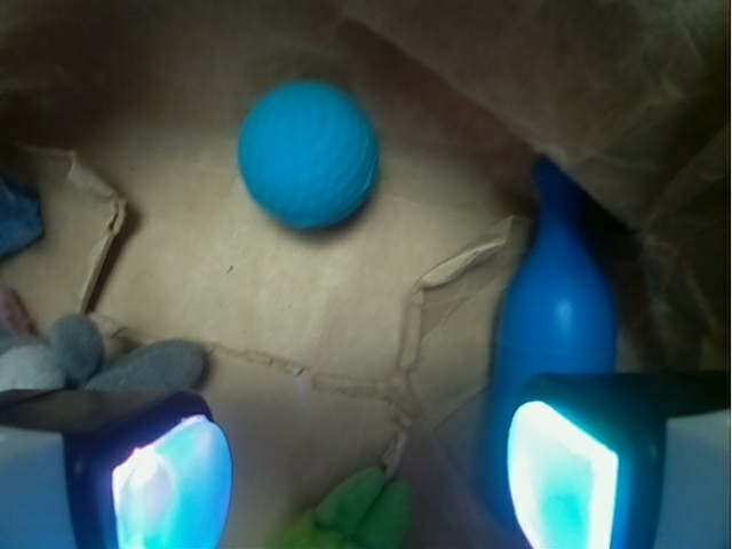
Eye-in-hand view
Query: To line the blue bottle at pixel (557, 320) up horizontally with the teal-blue ball in the image, which way should it not slide, right or left?
Options: left | right
Result: right
Query: If the blue bottle at pixel (557, 320) stays put and the teal-blue ball is nudged so they touch, which way is the teal-blue ball nudged, left or right, as the camera sees it?
Options: left | right
Result: right
Query: With y measured upward from the image's bottom edge, is the y of the teal-blue ball greater than the y of the blue bottle at pixel (557, 320)?
Options: no | yes
Result: yes
